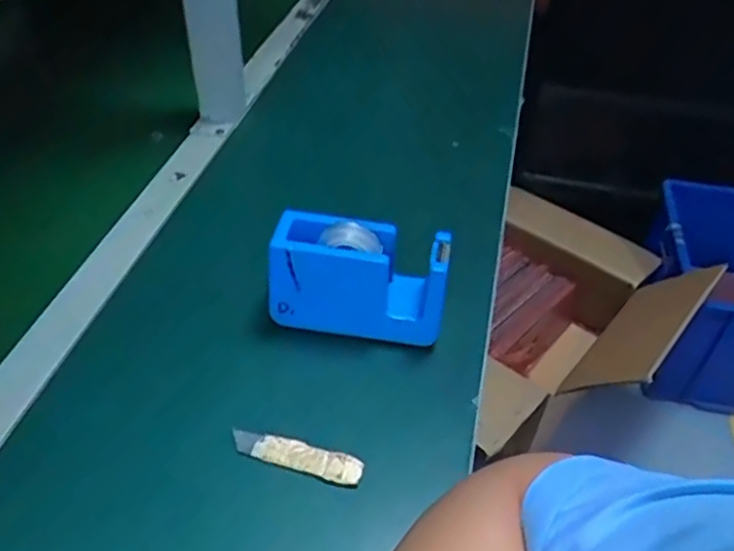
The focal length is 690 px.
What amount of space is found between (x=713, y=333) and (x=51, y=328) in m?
1.168

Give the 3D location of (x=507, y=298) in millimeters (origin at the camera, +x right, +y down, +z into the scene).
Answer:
(281, 46, 1377)

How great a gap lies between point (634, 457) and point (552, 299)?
485 mm

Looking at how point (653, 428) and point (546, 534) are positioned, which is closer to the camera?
point (546, 534)

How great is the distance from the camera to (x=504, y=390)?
3.559 ft

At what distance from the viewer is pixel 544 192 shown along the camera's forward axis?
69.18 inches

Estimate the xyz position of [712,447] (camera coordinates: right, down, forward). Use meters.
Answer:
(0.754, 0.376, 1.505)

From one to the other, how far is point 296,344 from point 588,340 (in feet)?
3.604

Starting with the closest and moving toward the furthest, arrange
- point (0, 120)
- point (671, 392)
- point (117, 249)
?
1. point (117, 249)
2. point (0, 120)
3. point (671, 392)

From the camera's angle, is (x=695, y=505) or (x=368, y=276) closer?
(x=695, y=505)

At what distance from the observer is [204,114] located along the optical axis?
2.459 ft

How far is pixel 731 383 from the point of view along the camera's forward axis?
1.383m

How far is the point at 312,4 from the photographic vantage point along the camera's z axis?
1.014m

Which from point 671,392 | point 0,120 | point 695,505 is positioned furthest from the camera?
point 671,392

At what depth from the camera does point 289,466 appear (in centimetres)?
44.5

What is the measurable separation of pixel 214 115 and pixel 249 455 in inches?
16.75

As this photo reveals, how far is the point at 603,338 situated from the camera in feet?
4.286

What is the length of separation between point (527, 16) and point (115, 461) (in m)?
0.861

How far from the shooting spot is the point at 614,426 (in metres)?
1.497

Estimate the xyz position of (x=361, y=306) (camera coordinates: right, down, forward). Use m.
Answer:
(-0.004, 0.023, 0.509)

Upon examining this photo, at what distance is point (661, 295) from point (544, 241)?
0.283m

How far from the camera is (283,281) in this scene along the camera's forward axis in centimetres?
50.5

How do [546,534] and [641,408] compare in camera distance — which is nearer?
[546,534]
